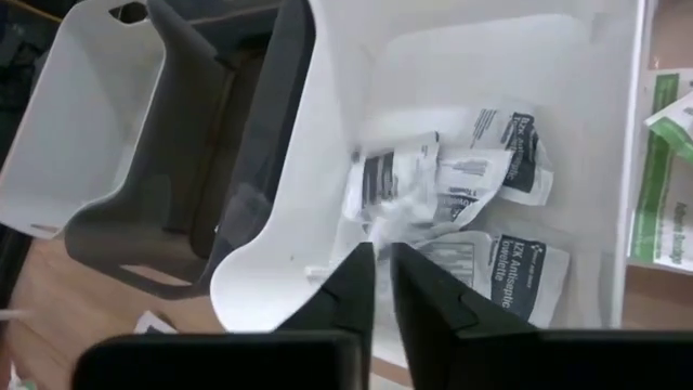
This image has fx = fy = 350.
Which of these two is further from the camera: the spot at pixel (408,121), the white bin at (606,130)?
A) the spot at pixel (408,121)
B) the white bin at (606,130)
A)
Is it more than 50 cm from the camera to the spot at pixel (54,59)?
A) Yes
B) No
B)
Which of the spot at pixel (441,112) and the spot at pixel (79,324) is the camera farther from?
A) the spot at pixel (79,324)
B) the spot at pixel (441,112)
A)
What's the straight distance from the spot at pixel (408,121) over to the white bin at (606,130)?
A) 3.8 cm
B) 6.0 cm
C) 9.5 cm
C)
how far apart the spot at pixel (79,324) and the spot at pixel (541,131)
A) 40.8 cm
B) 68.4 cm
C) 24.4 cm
A)
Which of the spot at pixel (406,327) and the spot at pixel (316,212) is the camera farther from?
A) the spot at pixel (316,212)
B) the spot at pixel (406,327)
A)
